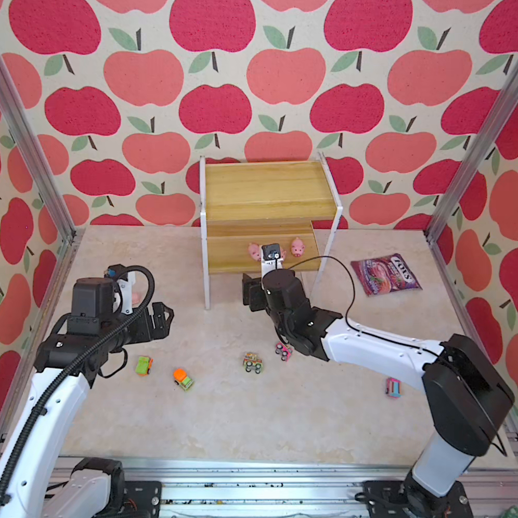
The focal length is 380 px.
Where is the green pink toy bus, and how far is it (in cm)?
(251, 363), 91.8 cm
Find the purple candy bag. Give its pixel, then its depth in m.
(390, 272), 1.089 m
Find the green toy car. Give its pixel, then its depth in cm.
(143, 367), 91.8 cm
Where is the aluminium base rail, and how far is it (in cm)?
(234, 503), 76.8 cm
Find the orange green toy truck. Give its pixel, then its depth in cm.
(180, 376), 89.2 cm
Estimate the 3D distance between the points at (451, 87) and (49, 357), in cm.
104.1
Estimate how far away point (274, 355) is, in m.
0.957
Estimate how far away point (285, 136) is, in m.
1.031
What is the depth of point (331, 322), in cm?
64.7
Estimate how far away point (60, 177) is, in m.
1.107
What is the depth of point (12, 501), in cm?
39.9
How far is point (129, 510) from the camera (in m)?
0.739
